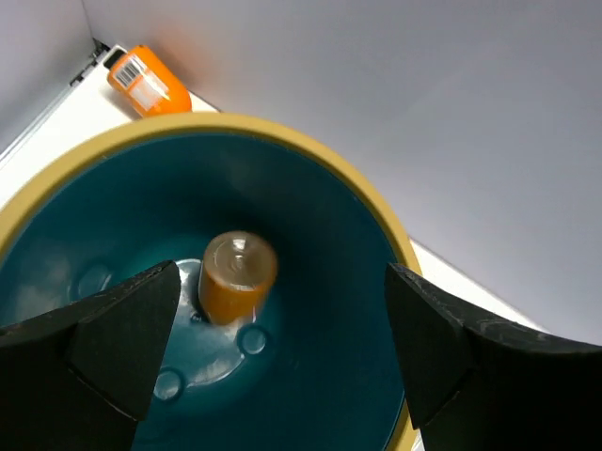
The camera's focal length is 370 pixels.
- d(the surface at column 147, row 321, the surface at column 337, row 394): 19.9 cm
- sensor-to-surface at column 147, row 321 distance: 11.7 cm
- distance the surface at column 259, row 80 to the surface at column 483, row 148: 24.9 cm
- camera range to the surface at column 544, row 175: 35.1 cm
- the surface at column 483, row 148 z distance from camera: 35.7 cm
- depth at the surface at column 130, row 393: 10.6 cm
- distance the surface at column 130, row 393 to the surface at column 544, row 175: 39.1 cm
